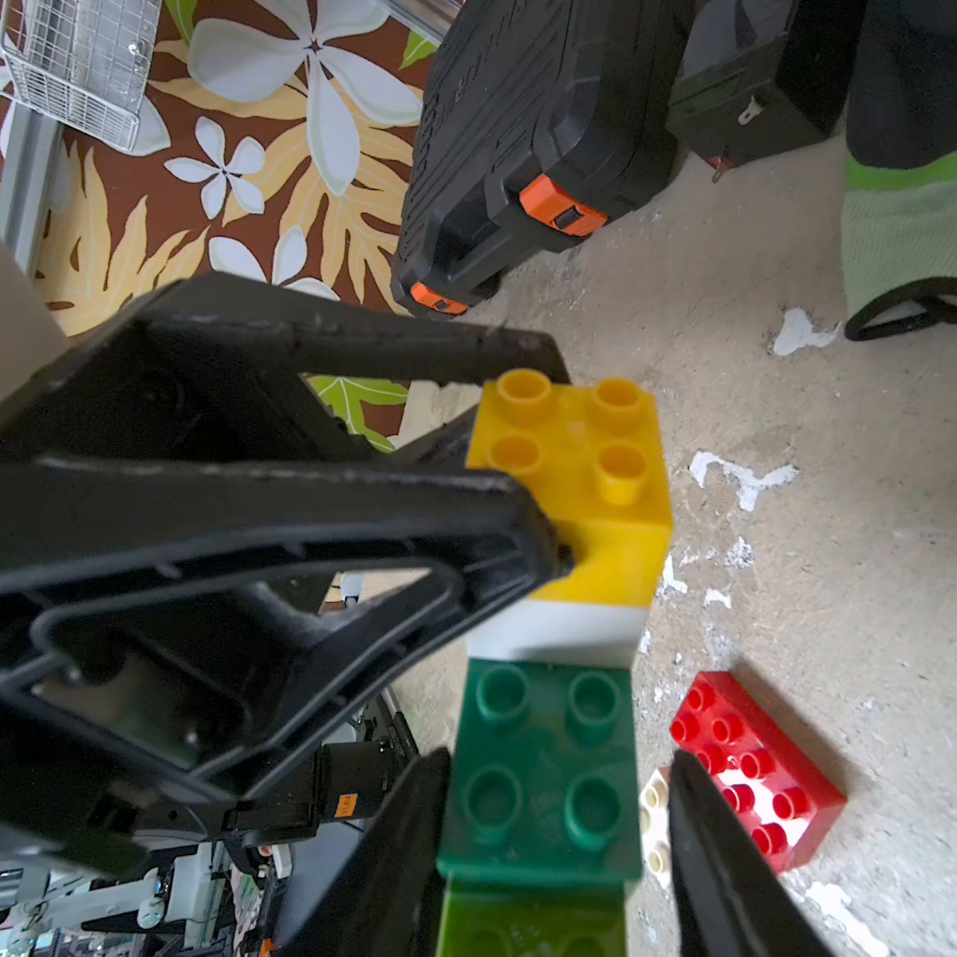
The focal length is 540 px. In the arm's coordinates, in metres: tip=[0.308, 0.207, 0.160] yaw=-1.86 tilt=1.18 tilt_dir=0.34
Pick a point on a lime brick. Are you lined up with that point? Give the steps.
Lime brick: at (533, 920)
Where the gripper would land, going straight down: (551, 783)
Offset right in the picture ≈ 0.007 m, after correcting for the viewing angle (in raw pixels, the point is left of the landing spot)
Offset up in the picture ≈ -0.017 m
Picture right, in the arm's axes = (cos(yaw), sin(yaw)) = (cos(-1.86), sin(-1.86)) = (-0.285, -0.958)
Picture up, in the arm's axes = (-sin(yaw), cos(yaw)) = (0.958, -0.285)
Move = offset right * picture right + offset up * picture up = 0.007 * (-0.285, -0.958) + (-0.017) * (0.958, -0.285) = (-0.018, -0.002) m
Target = tip + move = (0.308, 0.207) + (-0.018, -0.002) = (0.290, 0.205) m
Length of the move = sqrt((-0.018)^2 + (-0.002)^2) = 0.018 m
Lined up (within 0.02 m)? 0.018 < 0.02, so yes
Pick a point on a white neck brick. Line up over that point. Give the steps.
White neck brick: at (557, 635)
Where the gripper would land, going straight down: (551, 783)
Offset right in the picture ≈ 0.009 m
Offset up in the picture ≈ 0.022 m
Picture right, in the arm's axes = (cos(yaw), sin(yaw)) = (cos(-1.86), sin(-1.86)) = (-0.285, -0.958)
Picture up, in the arm's axes = (-sin(yaw), cos(yaw)) = (0.958, -0.285)
Move = offset right * picture right + offset up * picture up = 0.009 * (-0.285, -0.958) + 0.022 * (0.958, -0.285) = (0.019, -0.015) m
Target = tip + move = (0.308, 0.207) + (0.019, -0.015) = (0.327, 0.192) m
Length of the move = sqrt(0.019^2 + (-0.015)^2) = 0.024 m
Lined up to begin with (within 0.02 m)? 0.024 >= 0.02, so no
